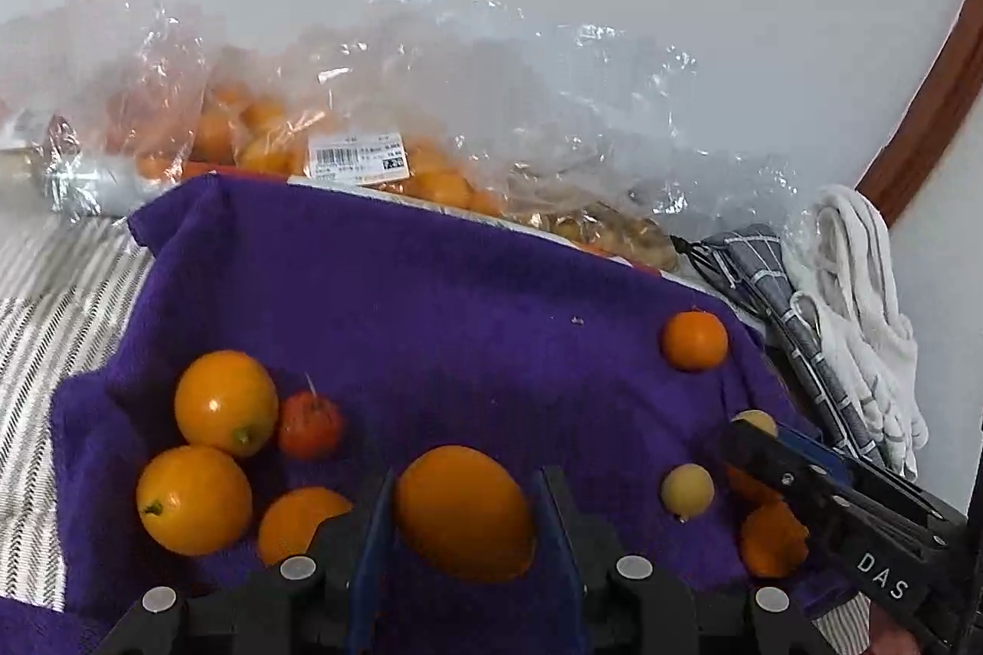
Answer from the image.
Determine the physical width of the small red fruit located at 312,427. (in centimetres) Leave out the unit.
2.2
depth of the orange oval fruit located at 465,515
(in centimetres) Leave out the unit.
10.5
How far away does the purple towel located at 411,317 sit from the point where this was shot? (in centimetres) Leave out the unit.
21.1
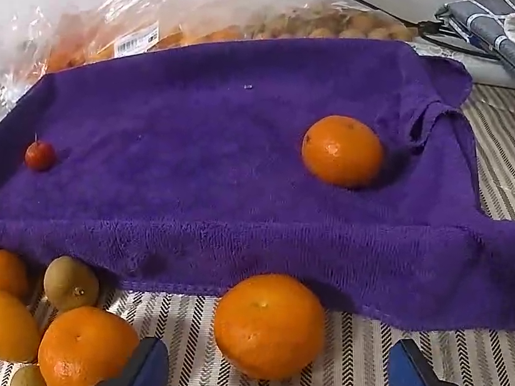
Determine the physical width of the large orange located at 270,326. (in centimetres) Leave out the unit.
3.9
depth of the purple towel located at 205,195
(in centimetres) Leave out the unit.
20.7
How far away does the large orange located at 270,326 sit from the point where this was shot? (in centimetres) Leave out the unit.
12.7
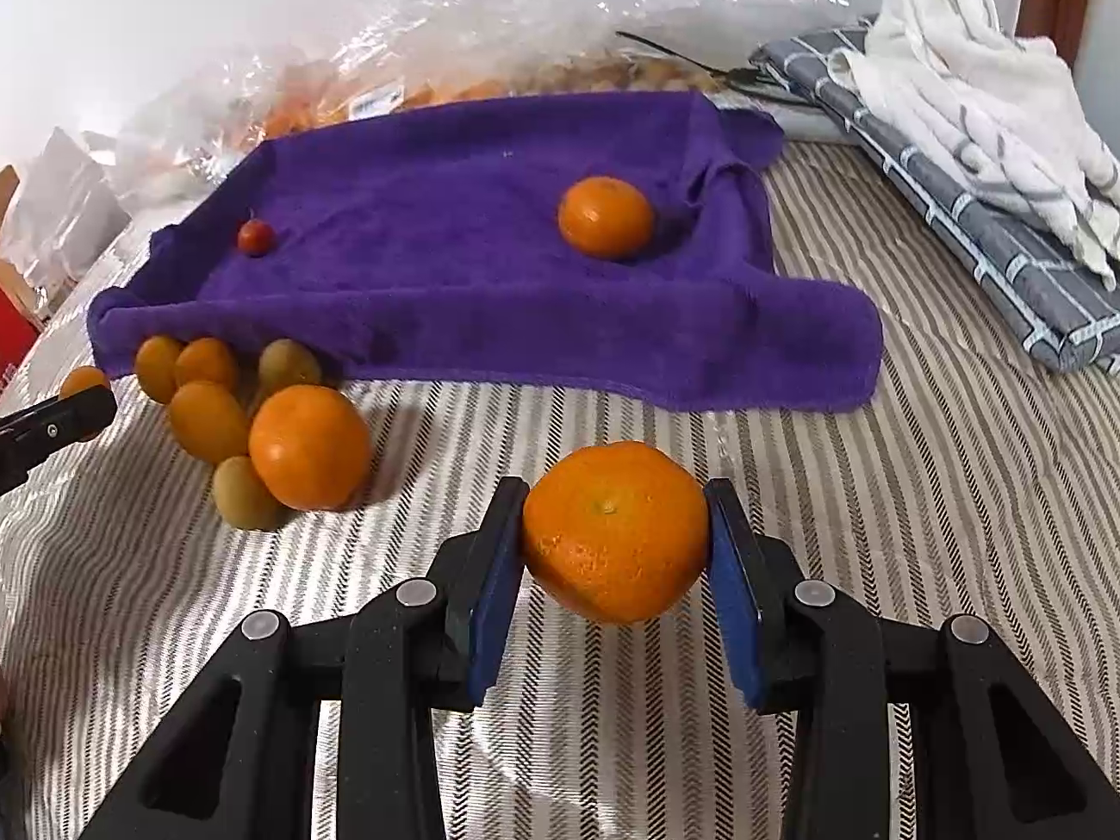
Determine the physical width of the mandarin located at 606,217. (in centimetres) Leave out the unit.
4.3
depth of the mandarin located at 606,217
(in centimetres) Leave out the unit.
21.5
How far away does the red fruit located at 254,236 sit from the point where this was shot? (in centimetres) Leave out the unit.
25.9
